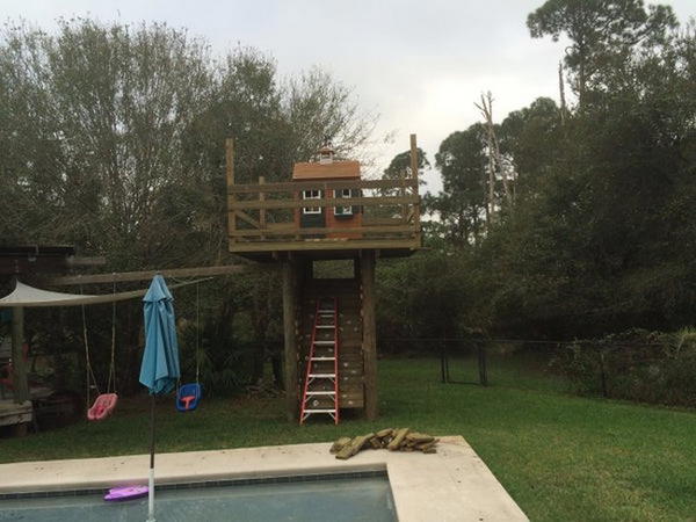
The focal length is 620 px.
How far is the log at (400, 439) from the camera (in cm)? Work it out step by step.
Opposite edges: (406, 428), (390, 451)
Actual size ≈ 35.7 cm
Apparent size = sqrt((406 - 390)^2 + (451 - 428)^2) = 28 px
Depth = focal length * actual size / apparent size = 620 * 35.7 / 28 = 790.5 cm
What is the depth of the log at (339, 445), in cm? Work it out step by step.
Opposite edges: (330, 452), (351, 437)
Actual size ≈ 34.0 cm
Apparent size = sqrt((351 - 330)^2 + (452 - 437)^2) = 26 px
Depth = focal length * actual size / apparent size = 620 * 34.0 / 26 = 810.8 cm
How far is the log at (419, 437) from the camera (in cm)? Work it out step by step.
Opposite edges: (406, 435), (436, 440)
Actual size ≈ 38.1 cm
Apparent size = sqrt((436 - 406)^2 + (440 - 435)^2) = 30 px
Depth = focal length * actual size / apparent size = 620 * 38.1 / 30 = 787.4 cm
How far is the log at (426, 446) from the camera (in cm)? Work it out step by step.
Opposite edges: (416, 449), (436, 446)
Actual size ≈ 25.5 cm
Apparent size = sqrt((436 - 416)^2 + (449 - 446)^2) = 20 px
Depth = focal length * actual size / apparent size = 620 * 25.5 / 20 = 790.5 cm
